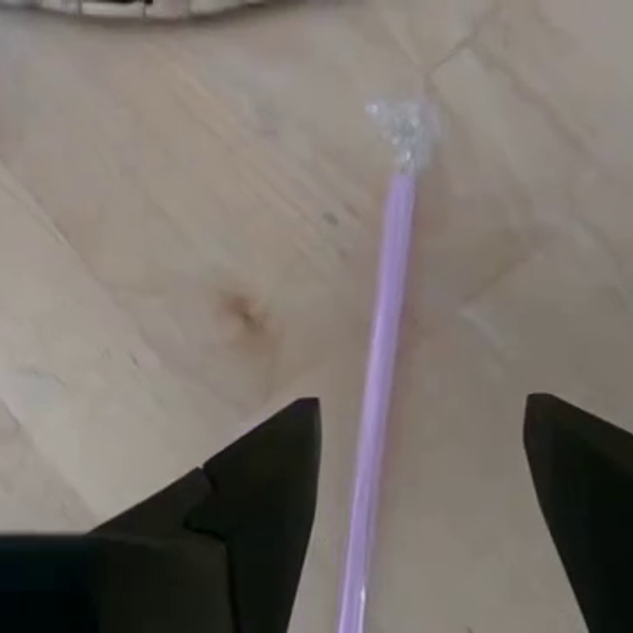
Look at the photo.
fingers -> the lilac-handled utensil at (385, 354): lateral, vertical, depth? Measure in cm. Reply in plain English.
1 centimeter left, 0 centimeters up and 3 centimeters forward in the hand's frame.
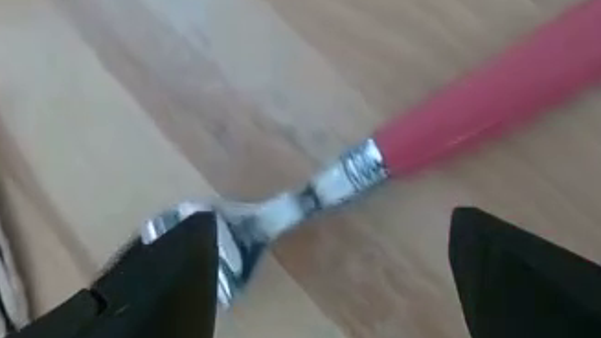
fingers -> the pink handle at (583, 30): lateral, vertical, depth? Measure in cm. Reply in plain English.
6 centimeters right, 3 centimeters up and 3 centimeters forward in the hand's frame.
